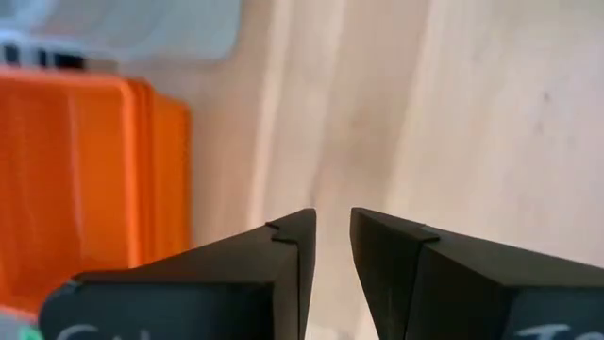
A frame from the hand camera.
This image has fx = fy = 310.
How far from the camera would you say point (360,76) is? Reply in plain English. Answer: It's roughly 19.4 centimetres from the lens.
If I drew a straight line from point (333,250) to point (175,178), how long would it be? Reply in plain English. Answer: Somewhere around 12.2 centimetres.
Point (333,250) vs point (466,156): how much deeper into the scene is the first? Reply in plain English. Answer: That's about 2.9 centimetres.
